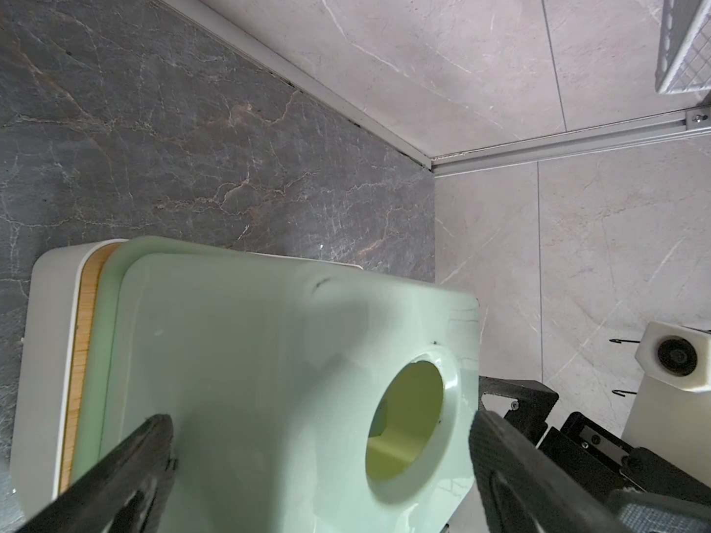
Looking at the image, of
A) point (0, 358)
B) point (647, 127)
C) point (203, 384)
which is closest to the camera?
point (203, 384)

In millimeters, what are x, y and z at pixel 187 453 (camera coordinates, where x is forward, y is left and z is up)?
(89, 47, -48)

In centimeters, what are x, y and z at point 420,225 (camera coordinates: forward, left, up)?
(63.5, -11.9, 7.4)

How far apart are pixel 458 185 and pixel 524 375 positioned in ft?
1.246

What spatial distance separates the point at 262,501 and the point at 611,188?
719 millimetres

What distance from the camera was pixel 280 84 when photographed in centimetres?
32.8

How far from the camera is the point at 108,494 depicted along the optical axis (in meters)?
0.064

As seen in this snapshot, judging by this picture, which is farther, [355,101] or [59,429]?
[355,101]

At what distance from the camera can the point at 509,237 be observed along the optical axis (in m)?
0.687

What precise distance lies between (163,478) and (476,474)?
0.085m

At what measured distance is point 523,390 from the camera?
0.826 ft

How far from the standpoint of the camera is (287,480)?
0.249 ft

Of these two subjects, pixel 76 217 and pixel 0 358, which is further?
pixel 76 217

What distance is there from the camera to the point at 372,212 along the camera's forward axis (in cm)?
48.7

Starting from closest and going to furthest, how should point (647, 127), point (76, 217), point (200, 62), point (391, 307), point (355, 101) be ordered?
point (391, 307), point (76, 217), point (200, 62), point (355, 101), point (647, 127)

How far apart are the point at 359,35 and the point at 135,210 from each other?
0.881 feet

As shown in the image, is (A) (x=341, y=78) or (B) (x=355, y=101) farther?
(B) (x=355, y=101)

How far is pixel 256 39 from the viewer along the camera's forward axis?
1.050 feet

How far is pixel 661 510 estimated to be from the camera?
0.146 meters

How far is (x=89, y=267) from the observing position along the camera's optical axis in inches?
4.65

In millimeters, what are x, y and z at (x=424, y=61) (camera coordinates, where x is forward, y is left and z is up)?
(378, -77, 222)

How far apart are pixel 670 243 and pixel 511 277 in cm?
22.8

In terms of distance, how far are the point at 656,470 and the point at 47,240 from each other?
0.360 meters
